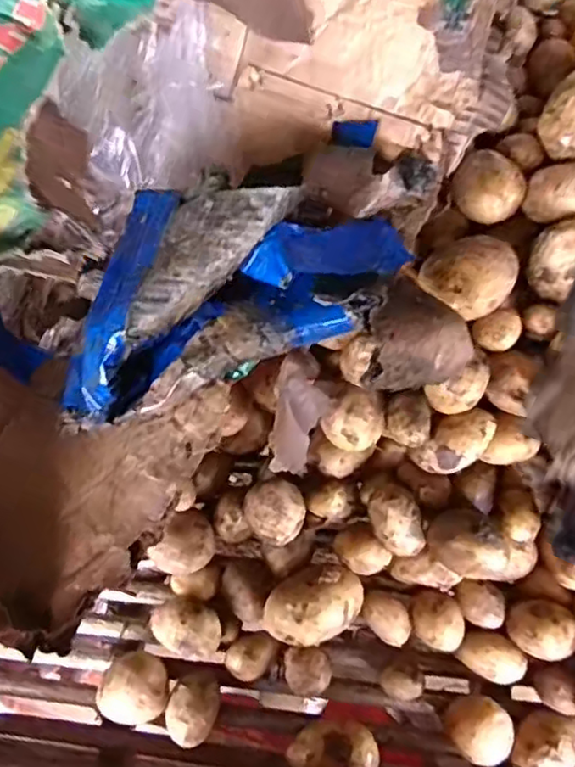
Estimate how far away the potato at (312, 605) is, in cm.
50.9
